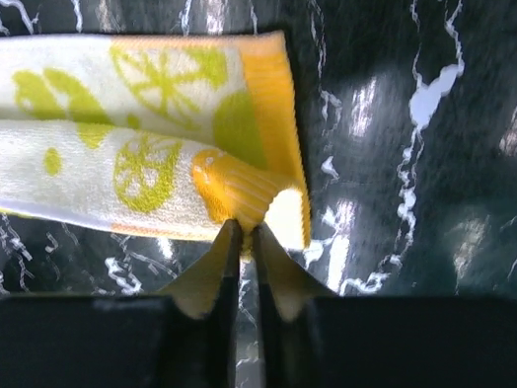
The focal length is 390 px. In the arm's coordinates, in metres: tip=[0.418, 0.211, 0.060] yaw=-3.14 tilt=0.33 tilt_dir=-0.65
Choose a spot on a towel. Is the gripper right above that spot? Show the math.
Towel: pixel (138, 135)
Spot straight below the gripper: (246, 227)
Error right in the image: about -0.062 m
Error up in the image: about 0.011 m
Image right, in the arm's axes = (cos(yaw), sin(yaw)) = (cos(-3.14), sin(-3.14)) = (-1.000, -0.002)
Image up, in the arm's axes = (-sin(yaw), cos(yaw)) = (0.002, -1.000)
Move = error right * image right + error up * image up = -0.062 * (-1.000, -0.002) + 0.011 * (0.002, -1.000) = (0.062, -0.011) m
New position = tip + move = (0.418, 0.211) + (0.062, -0.011) = (0.480, 0.200) m
Distance to move = sqrt(0.062^2 + (-0.011)^2) = 0.063 m
Lined up (within 0.02 m)? 0.063 >= 0.02, so no
